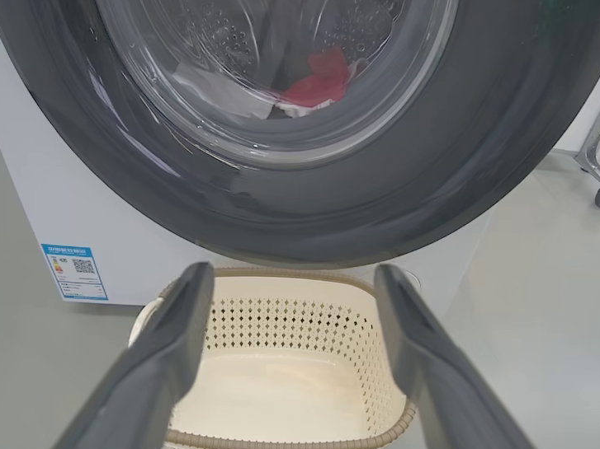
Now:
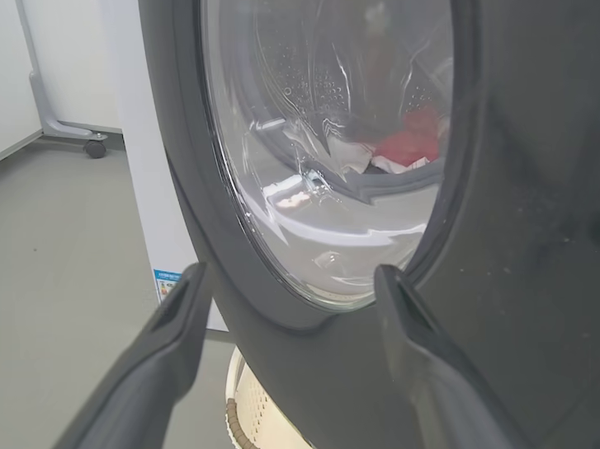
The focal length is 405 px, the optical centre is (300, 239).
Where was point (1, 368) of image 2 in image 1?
out of view
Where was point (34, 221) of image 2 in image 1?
out of view
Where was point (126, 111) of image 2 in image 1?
out of view
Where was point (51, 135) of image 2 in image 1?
out of view
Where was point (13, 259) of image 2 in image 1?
out of view
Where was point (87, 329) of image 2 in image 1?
out of view
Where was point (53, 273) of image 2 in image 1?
out of view
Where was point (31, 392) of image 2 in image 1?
out of view
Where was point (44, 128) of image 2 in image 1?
out of view
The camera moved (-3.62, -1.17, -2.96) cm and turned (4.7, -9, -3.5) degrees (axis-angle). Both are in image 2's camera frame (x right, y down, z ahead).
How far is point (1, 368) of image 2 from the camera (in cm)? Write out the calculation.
In image 1: out of view, so can't triangulate
Depth by eye ≈ 62.3 cm
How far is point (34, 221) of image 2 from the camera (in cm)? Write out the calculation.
In image 1: out of view, so can't triangulate
Depth by eye ≈ 97.0 cm
